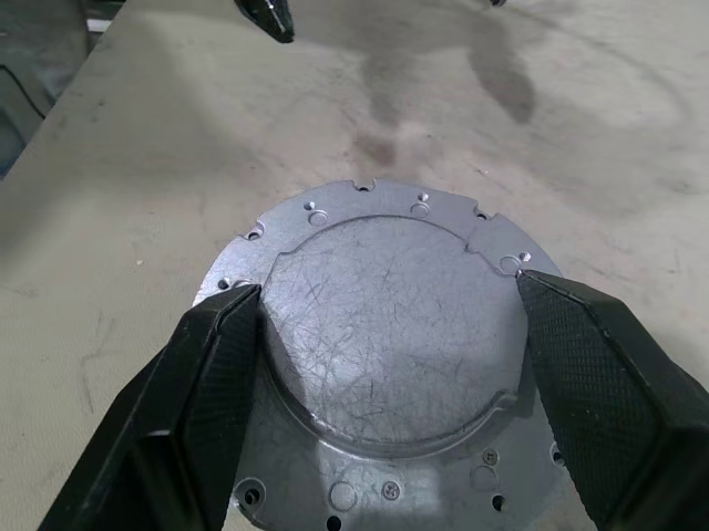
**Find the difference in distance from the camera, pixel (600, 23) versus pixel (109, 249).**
approx. 8.5 cm

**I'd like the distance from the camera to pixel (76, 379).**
approx. 12.3 cm

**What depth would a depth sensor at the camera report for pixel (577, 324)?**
approx. 7.7 cm

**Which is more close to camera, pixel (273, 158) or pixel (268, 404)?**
pixel (268, 404)

